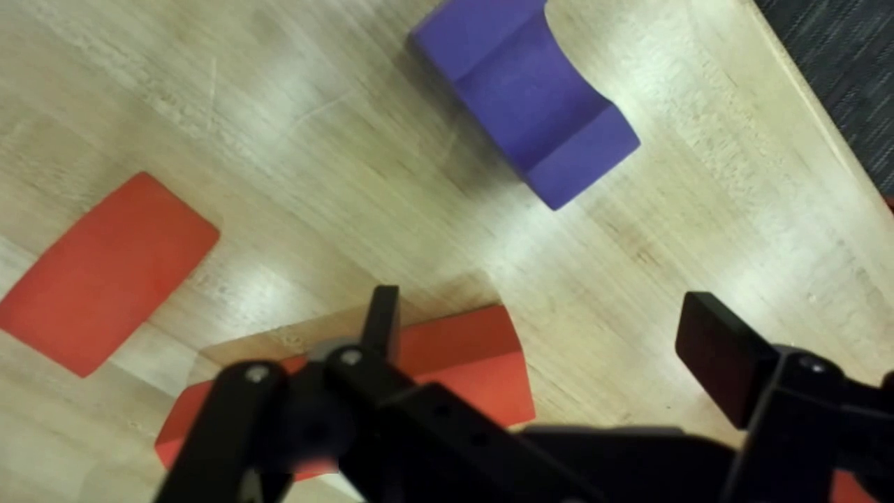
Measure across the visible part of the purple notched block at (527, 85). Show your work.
Actual size ~ 3.7 cm
Opposite edges: (480, 124), (564, 56)
Size in pixels = sqrt((564 - 480)**2 + (124 - 56)**2) = 108 px
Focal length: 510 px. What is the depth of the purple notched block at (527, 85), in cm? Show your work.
Distance from the camera = focal length * actual size / size in pixels = 510 * 3.7 / 108 = 17.5 cm
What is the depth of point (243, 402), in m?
0.096
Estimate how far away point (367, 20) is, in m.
0.181
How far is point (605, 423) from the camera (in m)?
0.268
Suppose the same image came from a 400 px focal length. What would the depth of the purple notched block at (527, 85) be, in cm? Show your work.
Distance from the camera = focal length * actual size / size in pixels = 400 * 3.7 / 108 = 13.7 cm
